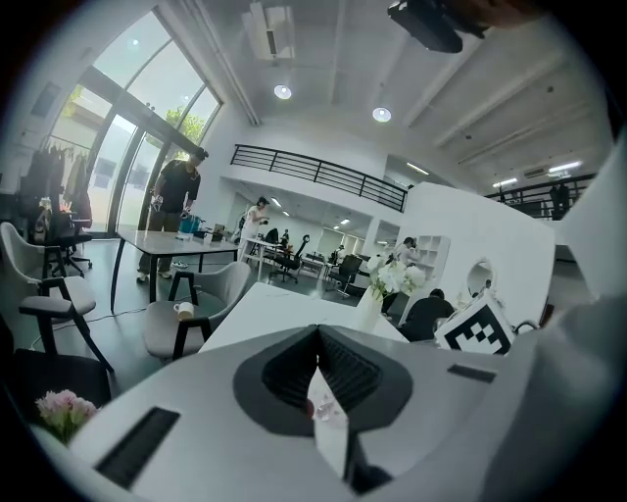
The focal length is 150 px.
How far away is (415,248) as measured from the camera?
285.8 centimetres

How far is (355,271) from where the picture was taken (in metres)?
3.25

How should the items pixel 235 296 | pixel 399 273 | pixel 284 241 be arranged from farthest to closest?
pixel 284 241
pixel 235 296
pixel 399 273

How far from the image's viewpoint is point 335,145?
407.8cm

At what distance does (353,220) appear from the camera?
17.287ft

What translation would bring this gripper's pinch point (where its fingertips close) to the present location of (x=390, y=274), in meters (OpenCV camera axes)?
(0.175, -0.001, 0.214)

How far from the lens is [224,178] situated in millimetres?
4267

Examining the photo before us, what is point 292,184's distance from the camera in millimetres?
4141

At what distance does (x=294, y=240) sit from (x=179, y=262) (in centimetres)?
543.4

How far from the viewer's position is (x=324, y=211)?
5401mm

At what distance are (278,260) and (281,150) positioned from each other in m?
3.60

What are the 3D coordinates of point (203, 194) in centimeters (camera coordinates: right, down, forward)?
(-319.4, -167.1, 357.2)

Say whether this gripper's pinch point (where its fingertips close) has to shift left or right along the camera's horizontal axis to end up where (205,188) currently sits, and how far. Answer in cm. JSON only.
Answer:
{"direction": "left", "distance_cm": 315.4}

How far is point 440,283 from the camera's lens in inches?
87.60

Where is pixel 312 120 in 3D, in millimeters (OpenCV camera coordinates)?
(-30, -4423, 3985)

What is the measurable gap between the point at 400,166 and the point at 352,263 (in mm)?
4244

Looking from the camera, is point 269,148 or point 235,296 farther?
point 269,148

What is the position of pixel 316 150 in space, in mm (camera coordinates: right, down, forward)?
(125, -3190, 4113)

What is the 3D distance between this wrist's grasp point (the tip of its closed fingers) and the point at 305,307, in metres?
0.57

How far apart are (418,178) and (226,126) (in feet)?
22.70

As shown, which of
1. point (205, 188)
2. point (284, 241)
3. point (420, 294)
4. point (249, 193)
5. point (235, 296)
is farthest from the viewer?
point (284, 241)

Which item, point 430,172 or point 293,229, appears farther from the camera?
point 293,229

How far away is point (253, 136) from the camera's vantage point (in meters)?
4.13

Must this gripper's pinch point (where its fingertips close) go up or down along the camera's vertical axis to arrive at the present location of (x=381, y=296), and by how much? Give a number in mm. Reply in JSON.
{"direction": "down", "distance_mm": 75}

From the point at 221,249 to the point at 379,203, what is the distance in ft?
14.08

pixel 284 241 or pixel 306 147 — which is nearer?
pixel 306 147

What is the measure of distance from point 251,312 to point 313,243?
6.91m
